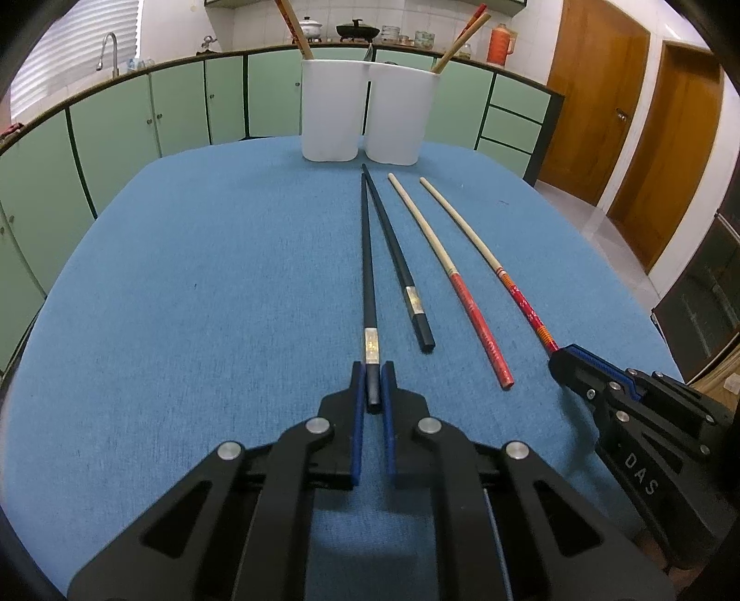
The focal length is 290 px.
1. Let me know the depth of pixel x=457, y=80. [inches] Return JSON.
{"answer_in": 49.0}
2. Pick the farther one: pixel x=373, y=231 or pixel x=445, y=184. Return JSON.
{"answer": "pixel x=445, y=184"}
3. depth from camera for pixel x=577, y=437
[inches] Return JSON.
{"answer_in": 4.3}
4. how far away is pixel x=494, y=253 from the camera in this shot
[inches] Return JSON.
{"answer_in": 8.3}
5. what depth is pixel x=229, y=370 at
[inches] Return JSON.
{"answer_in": 4.8}
